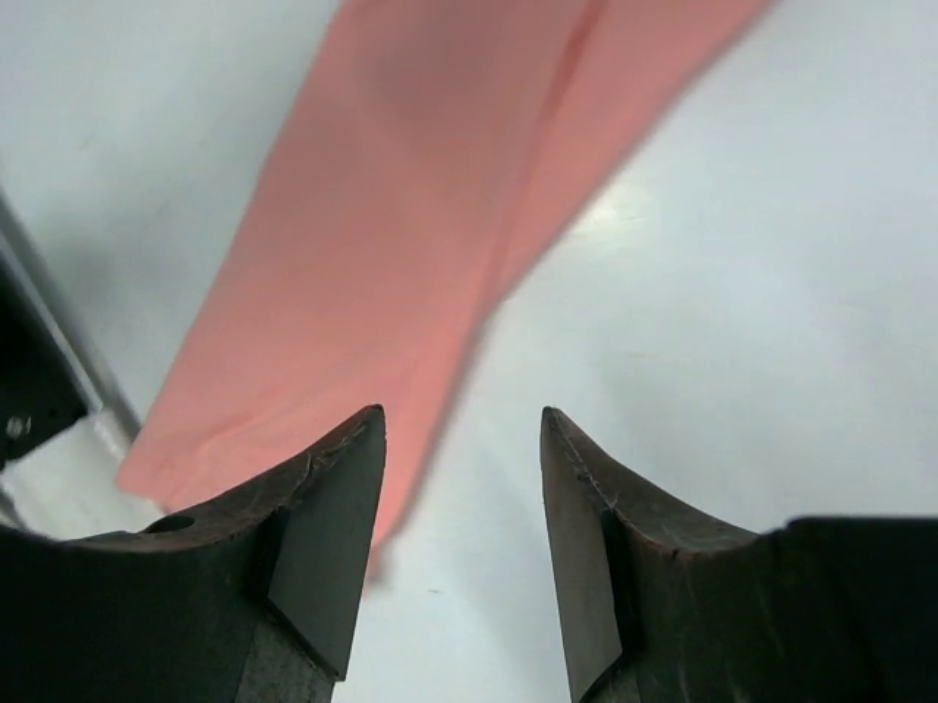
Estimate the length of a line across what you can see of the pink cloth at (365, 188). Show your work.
Real span ~ 15.8 cm
Edges: (283, 130), (507, 288)
Span in the image = sqrt((507 - 283)**2 + (288 - 130)**2) = 274 px
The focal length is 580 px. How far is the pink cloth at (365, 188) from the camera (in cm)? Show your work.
Distance from the camera = focal length * real span / span in the image = 580 * 15.8 / 274 = 33.4 cm
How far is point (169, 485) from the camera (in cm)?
35.4
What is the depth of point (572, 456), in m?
0.107
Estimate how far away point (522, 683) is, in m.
0.327
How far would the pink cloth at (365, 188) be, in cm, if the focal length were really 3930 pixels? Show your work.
Distance from the camera = focal length * real span / span in the image = 3930 * 15.8 / 274 = 226.6 cm
